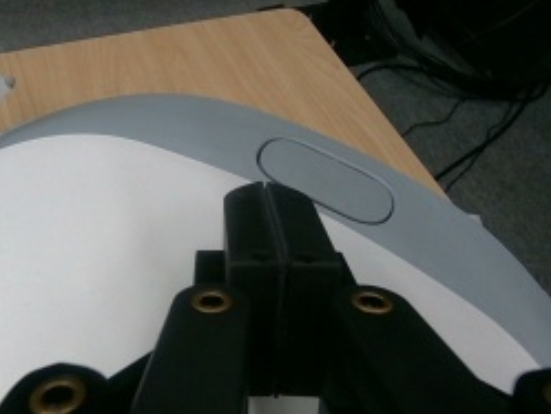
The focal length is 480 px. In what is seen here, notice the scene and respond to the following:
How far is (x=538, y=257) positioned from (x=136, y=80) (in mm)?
1170

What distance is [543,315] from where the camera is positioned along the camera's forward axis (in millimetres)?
133

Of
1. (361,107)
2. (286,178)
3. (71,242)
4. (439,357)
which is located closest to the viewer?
(439,357)

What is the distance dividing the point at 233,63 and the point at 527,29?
115.7 centimetres

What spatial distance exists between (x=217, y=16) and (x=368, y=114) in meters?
1.15

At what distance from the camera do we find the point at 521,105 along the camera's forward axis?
1.65 metres

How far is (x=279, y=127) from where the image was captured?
0.15m

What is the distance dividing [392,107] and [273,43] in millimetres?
1006

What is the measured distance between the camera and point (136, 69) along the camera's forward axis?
501 mm

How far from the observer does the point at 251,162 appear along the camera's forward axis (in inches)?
5.35

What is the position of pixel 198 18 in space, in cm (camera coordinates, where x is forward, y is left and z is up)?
(149.4, 24.6, 59.4)

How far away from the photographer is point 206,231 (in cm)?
11.9

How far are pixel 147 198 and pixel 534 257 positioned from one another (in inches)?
53.62

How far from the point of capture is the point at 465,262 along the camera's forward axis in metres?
0.14

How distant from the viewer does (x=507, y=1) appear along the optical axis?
1336 millimetres

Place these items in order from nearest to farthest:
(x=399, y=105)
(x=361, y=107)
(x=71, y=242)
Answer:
(x=71, y=242) → (x=361, y=107) → (x=399, y=105)

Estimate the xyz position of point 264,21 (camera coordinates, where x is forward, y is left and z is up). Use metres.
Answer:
(0.595, 0.015, 0.230)

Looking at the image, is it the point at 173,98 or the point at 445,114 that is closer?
the point at 173,98

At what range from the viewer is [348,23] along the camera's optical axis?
1.58 meters

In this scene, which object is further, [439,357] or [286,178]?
[286,178]

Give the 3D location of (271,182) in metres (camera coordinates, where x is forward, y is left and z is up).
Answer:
(0.124, 0.001, 0.006)

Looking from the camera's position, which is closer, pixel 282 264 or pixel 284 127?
pixel 282 264

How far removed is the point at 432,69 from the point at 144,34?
1283mm
